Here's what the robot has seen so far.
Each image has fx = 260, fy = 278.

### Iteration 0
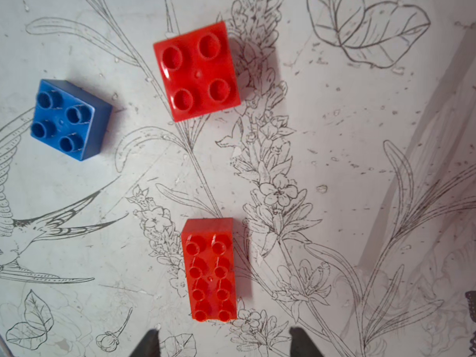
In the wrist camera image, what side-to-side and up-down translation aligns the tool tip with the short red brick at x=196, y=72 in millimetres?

left by 13 millimetres, up by 82 millimetres


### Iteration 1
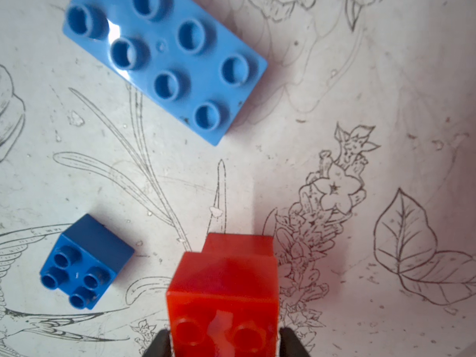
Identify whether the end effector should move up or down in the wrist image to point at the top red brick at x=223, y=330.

up


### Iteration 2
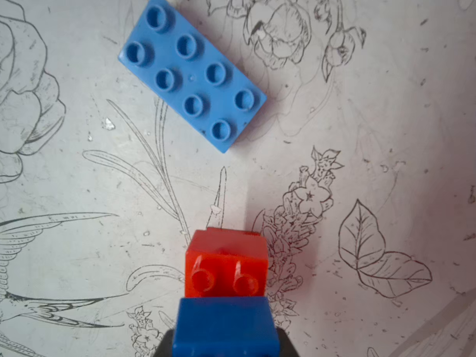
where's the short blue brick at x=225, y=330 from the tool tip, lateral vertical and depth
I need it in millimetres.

left by 0 millimetres, up by 17 millimetres, back by 7 millimetres


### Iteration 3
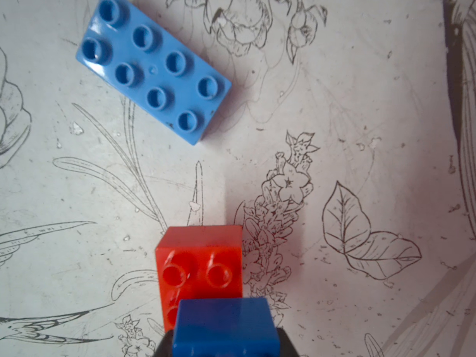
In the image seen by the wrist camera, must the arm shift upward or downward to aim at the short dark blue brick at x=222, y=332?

up

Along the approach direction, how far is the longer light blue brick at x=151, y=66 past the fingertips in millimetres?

about 63 millimetres

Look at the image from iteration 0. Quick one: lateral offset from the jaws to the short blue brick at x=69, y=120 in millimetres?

left by 84 millimetres

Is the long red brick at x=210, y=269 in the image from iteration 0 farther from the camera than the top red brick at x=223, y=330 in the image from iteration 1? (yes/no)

yes

